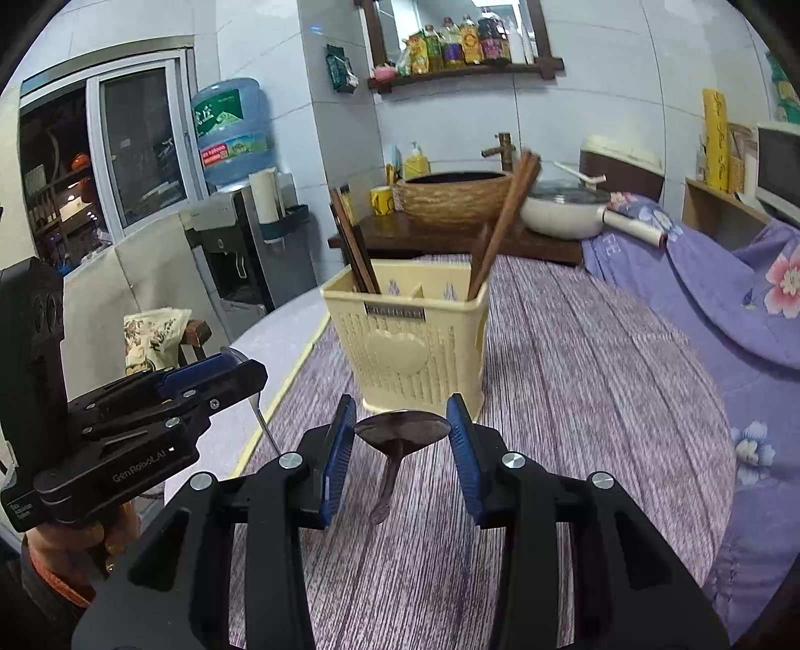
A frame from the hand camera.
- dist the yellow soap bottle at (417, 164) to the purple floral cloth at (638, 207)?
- 84.2 cm.
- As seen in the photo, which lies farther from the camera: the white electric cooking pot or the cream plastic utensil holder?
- The white electric cooking pot.
